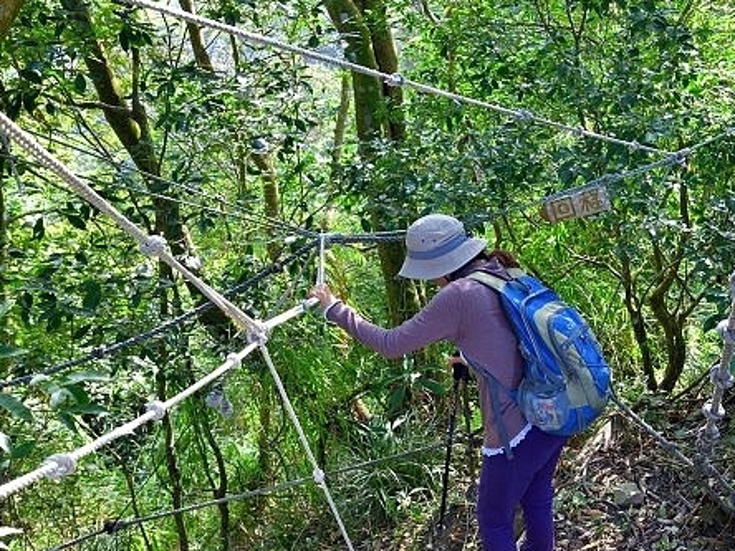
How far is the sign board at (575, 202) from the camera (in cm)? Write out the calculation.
Endpoints: (541, 214), (608, 196)
True span ≈ 15.9 cm
Apparent span = sqrt((608 - 541)^2 + (214 - 196)^2) = 69 px
Focal length ≈ 1000 px
Distance from the camera = focal length * true span / apparent span = 1000 * 15.9 / 69 = 230.4 cm
